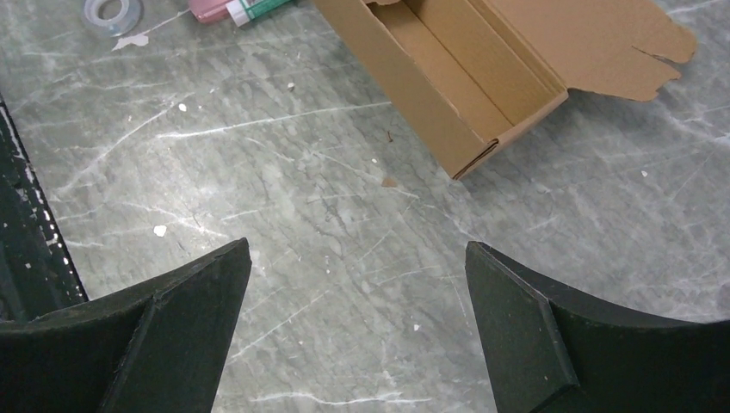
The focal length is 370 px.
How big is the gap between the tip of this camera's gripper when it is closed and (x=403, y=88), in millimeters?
145

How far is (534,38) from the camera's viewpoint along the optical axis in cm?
28.1

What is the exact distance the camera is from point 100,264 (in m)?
0.296

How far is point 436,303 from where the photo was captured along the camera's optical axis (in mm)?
285

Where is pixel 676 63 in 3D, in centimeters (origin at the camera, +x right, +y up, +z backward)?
(26.1, 12.1, -31.6)

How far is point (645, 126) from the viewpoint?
307mm

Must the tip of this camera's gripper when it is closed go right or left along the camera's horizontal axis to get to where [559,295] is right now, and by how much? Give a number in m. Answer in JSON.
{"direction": "right", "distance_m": 0.050}

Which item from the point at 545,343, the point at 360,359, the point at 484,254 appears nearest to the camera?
the point at 545,343

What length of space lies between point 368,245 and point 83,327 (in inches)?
9.18

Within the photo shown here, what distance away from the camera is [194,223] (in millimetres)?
300

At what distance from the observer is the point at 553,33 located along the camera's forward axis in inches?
11.26

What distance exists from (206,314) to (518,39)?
28.2cm

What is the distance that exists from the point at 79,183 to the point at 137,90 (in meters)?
0.092

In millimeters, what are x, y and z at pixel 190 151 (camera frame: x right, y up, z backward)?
(-152, 44, -312)

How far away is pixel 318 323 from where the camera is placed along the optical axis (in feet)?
0.930

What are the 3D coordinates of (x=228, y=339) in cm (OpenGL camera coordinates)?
(-4.9, -4.6, -12.8)

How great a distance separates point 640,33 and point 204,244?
15.53 inches

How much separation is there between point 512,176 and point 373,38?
0.153 meters

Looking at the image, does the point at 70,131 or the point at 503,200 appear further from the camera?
the point at 70,131

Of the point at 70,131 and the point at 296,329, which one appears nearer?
the point at 296,329

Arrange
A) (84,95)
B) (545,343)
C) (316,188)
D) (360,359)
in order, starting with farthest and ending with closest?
(84,95), (316,188), (360,359), (545,343)

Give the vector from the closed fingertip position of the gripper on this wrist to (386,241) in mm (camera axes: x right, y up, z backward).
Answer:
(18, -10, -145)

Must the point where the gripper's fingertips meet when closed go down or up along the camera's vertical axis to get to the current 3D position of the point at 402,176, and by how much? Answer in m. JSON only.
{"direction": "up", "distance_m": 0.041}

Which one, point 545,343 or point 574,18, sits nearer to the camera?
point 545,343

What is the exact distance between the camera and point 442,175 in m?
0.303

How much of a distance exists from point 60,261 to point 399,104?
0.296m

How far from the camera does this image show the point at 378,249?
293 mm
